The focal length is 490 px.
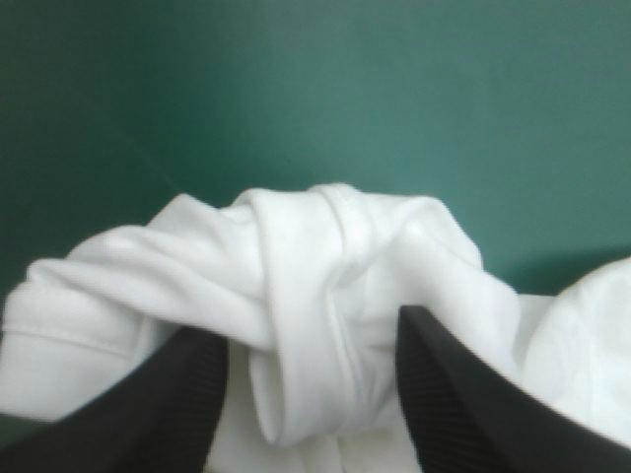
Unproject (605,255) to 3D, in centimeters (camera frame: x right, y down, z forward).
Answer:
(9.9, 1.5, 16.6)

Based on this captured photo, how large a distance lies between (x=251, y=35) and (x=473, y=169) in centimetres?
8.5

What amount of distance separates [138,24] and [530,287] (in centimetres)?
15.5

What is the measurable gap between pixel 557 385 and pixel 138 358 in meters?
0.121

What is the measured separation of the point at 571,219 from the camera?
0.540 ft

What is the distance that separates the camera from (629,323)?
0.156 m

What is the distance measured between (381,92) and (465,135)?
32 millimetres

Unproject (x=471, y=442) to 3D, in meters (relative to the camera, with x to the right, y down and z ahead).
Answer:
(0.023, 0.034, 0.072)

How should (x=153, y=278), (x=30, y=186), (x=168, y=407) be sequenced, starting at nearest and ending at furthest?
1. (x=168, y=407)
2. (x=153, y=278)
3. (x=30, y=186)

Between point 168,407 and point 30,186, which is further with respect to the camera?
point 30,186

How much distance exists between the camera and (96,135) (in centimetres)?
15.9

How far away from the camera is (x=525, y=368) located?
5.78 inches

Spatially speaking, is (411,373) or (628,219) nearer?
(411,373)

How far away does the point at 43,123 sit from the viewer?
15.9cm

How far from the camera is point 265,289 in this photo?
11.0 centimetres

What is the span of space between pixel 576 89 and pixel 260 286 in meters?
0.126

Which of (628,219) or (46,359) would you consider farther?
(628,219)

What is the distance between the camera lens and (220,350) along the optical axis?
110 mm

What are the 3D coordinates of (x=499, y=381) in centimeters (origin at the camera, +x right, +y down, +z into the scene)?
(3.2, 2.9, 8.3)

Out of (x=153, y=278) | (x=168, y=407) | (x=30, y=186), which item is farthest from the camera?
(x=30, y=186)

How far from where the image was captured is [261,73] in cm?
16.0

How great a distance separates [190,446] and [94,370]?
0.103ft

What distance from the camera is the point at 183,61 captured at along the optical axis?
0.159m
